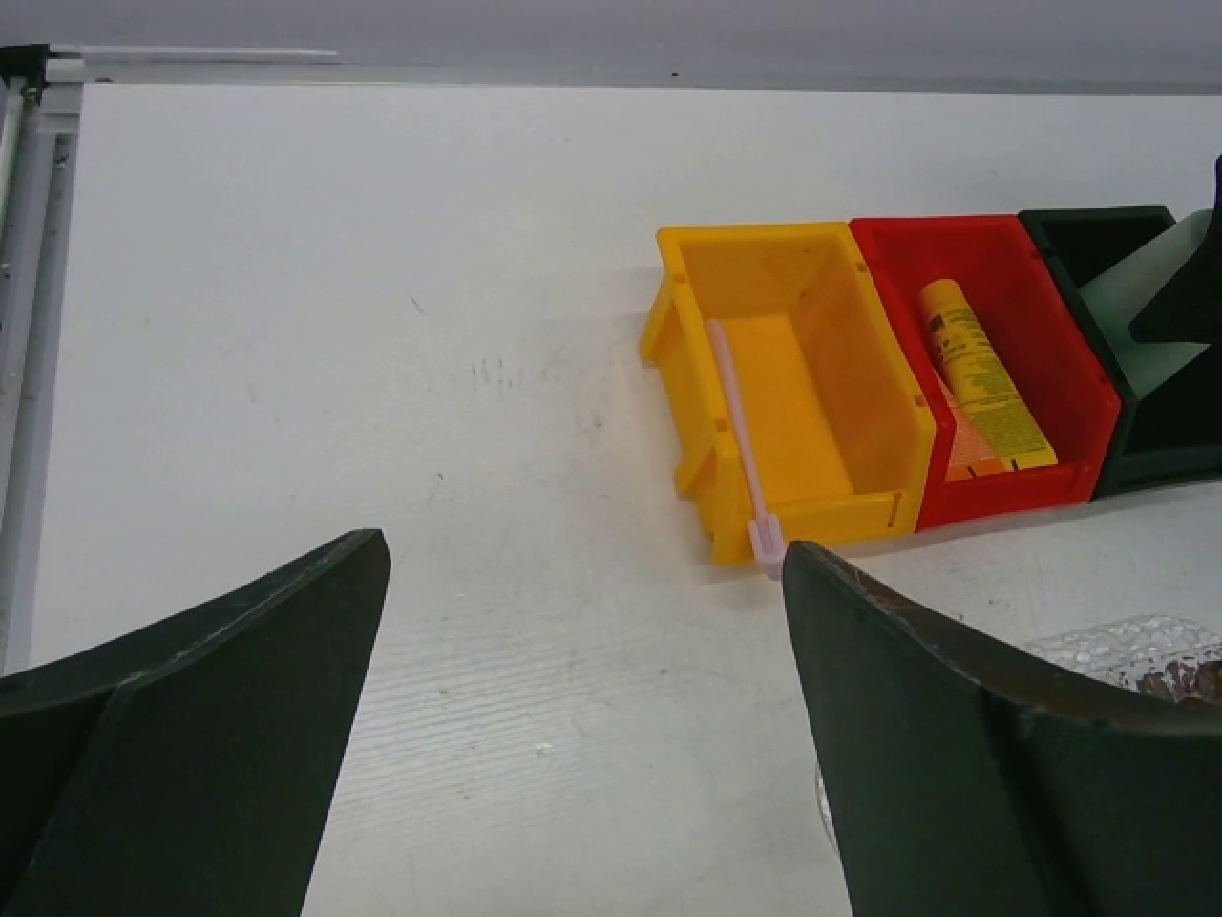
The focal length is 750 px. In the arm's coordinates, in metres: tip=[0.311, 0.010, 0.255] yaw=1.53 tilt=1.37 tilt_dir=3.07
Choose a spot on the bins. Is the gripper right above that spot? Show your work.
Bins: pixel (783, 402)
Where the gripper would land: (515, 728)
Error right in the image: about 0.151 m
Error up in the image: about 0.197 m
Image right, in the arm's axes = (cos(yaw), sin(yaw)) = (cos(1.53), sin(1.53)) = (0.041, 0.999)
Image up, in the arm's axes = (-sin(yaw), cos(yaw)) = (-0.999, 0.041)
Move = error right * image right + error up * image up = 0.151 * (0.041, 0.999) + 0.197 * (-0.999, 0.041) = (-0.191, 0.159) m
Goal = tip + move = (0.311, 0.010) + (-0.191, 0.159) = (0.120, 0.169) m
Length of the move = sqrt((-0.191)^2 + 0.159^2) = 0.249 m
Lined up (within 0.02 m)? 0.249 >= 0.02, so no
